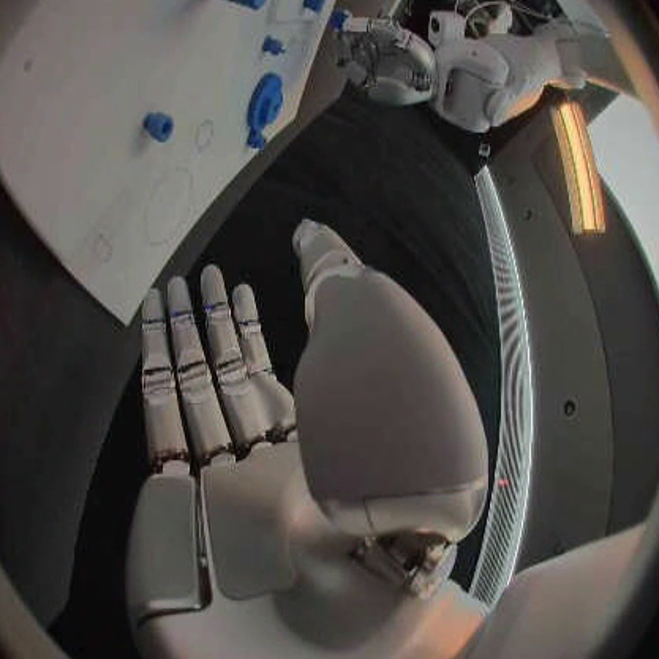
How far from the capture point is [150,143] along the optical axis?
0.277 ft

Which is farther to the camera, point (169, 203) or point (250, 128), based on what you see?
point (250, 128)

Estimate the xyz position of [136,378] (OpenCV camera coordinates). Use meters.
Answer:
(-0.249, 0.056, 0.203)

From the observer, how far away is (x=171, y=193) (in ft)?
0.44

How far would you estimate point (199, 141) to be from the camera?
133 mm

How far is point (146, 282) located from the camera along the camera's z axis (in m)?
0.15

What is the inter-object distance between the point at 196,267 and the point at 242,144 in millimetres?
166

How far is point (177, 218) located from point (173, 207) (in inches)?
0.70

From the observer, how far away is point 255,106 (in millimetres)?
169

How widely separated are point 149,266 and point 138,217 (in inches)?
2.17

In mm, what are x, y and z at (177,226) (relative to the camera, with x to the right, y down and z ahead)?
(-154, -84, 171)

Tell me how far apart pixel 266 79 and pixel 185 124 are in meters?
0.11

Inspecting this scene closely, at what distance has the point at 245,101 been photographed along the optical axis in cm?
15.8

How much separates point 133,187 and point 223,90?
0.10 m

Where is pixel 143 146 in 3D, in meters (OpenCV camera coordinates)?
(-0.116, -0.092, 0.080)

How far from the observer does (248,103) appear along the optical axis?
0.17m

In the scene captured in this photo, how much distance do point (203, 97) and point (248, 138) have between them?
0.383 ft

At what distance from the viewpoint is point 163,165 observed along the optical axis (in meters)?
0.11

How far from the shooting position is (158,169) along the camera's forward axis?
10.5 centimetres
